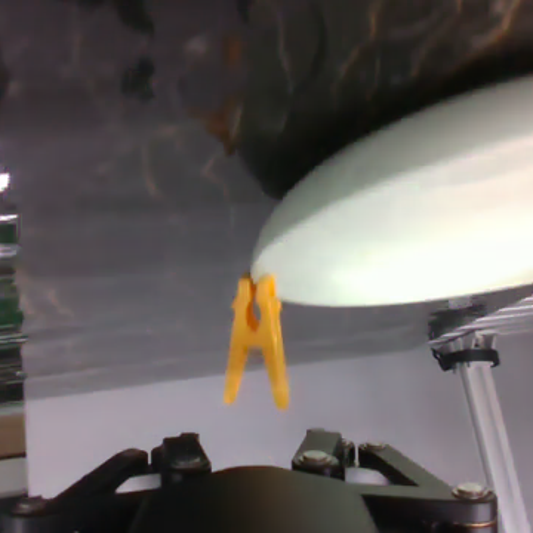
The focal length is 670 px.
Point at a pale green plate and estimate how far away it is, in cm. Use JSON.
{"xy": [496, 176], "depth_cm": 26.0}
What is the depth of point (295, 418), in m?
0.90
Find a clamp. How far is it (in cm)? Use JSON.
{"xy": [258, 341], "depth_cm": 26.7}
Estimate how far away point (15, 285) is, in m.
0.32
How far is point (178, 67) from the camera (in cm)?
16.2
